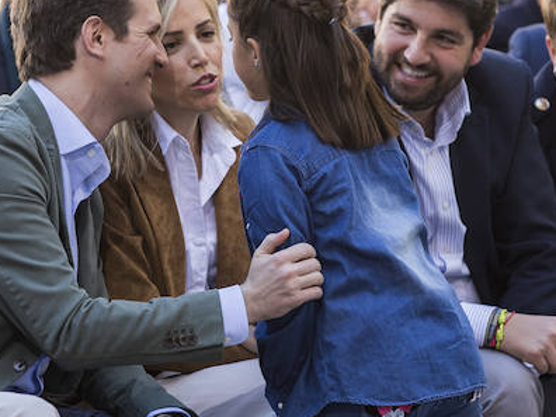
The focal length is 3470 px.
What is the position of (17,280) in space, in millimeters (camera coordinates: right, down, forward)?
(-458, 126, 6112)

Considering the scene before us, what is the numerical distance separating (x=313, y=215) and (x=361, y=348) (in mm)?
290

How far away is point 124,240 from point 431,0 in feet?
2.80

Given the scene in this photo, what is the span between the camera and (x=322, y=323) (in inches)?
250

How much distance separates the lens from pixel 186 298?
629 cm

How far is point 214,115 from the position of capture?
25.1 ft

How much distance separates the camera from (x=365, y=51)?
6624 millimetres

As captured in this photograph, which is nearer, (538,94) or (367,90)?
(367,90)

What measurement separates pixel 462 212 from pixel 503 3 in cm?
361

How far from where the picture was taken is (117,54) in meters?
6.55

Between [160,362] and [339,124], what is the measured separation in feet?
1.82

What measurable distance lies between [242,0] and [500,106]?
140 cm

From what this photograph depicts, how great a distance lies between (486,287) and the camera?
25.3ft

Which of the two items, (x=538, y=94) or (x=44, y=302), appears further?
(x=538, y=94)

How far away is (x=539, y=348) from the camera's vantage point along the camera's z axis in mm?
7319

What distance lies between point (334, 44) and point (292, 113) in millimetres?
150

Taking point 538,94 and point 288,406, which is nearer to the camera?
point 288,406

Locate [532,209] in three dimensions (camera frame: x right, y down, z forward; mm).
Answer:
(564, 3, 7688)

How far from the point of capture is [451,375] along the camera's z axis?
6311mm

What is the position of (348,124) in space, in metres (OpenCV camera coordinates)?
(0.13, -0.16, 6.41)

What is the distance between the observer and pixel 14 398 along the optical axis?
580 centimetres
